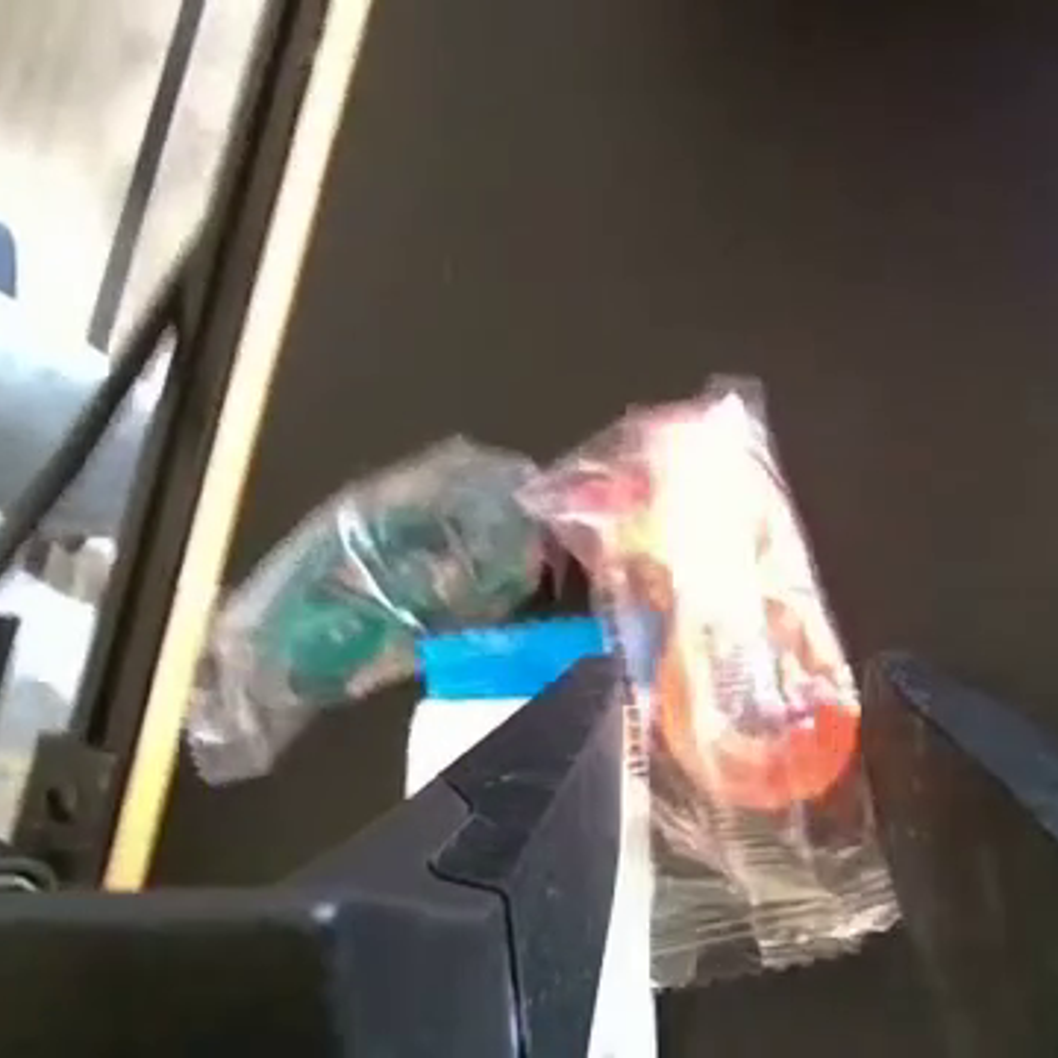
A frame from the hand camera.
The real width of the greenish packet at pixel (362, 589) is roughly 2.8 centimetres.
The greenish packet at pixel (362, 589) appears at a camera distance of 13.8 centimetres.
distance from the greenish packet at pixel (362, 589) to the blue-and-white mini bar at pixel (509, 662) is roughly 2.7 centimetres
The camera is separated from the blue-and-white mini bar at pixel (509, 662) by 12.8 centimetres.
